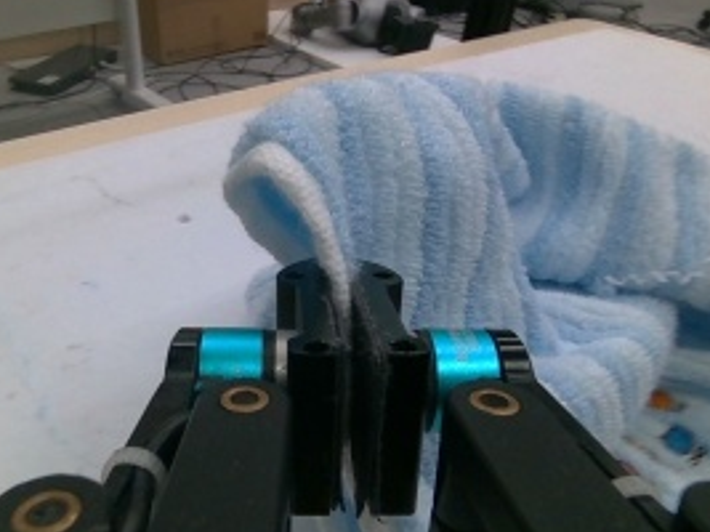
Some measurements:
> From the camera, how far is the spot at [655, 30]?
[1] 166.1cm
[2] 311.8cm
2
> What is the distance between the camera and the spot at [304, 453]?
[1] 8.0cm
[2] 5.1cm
1
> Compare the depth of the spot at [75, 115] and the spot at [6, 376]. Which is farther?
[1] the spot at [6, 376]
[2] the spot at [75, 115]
2
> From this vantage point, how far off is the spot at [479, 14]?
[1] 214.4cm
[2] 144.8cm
2
